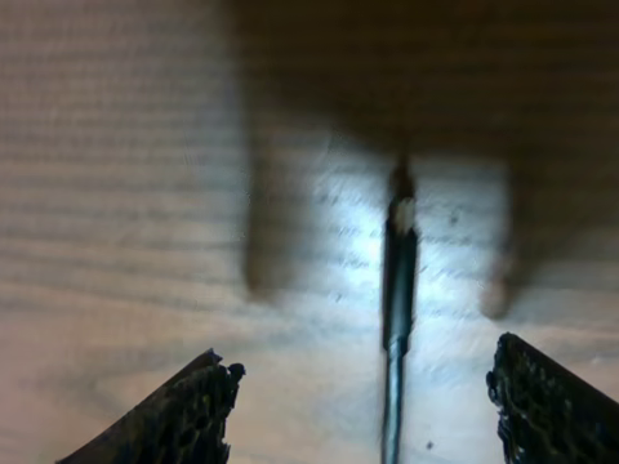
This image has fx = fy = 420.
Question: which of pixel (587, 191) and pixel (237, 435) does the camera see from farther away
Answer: Pixel (237, 435)

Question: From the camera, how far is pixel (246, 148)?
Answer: 90 millimeters

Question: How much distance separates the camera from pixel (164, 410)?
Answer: 72 millimeters

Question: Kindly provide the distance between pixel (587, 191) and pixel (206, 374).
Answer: 84 millimeters

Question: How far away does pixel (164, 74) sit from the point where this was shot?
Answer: 85 millimeters

